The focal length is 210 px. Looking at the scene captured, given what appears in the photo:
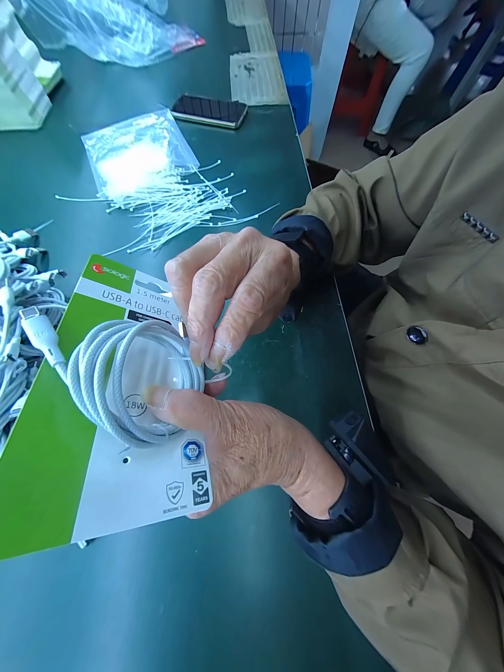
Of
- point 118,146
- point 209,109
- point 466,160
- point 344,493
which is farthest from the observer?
point 209,109

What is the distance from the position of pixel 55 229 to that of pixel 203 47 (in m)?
0.647

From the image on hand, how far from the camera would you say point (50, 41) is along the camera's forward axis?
483 mm

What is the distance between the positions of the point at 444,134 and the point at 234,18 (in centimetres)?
85.9

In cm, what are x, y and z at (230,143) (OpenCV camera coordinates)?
(-4.4, -40.1, 44.7)

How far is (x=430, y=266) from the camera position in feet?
0.852

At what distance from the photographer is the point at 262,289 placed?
0.133 metres

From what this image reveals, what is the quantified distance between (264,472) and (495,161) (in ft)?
1.017

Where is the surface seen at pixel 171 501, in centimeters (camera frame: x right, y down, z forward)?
(-4.5, 9.3, 12.0)

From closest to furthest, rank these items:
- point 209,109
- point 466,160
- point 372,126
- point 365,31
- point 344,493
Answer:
point 344,493, point 466,160, point 209,109, point 365,31, point 372,126

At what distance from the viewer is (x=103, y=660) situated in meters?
0.290

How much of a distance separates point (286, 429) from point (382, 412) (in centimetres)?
17.4

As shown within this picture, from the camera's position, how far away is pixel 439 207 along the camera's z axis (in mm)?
219

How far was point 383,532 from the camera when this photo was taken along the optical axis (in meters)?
0.153

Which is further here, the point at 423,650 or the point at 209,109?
the point at 209,109

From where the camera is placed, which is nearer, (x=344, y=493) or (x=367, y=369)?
(x=344, y=493)

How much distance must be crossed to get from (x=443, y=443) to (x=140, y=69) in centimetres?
97.8

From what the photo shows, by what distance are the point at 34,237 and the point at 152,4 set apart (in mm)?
779

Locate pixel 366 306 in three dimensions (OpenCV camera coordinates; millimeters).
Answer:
(236, -62, 443)

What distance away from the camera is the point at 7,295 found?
223 mm

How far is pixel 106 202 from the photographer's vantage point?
1.276 ft

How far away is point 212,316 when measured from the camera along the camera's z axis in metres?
0.134
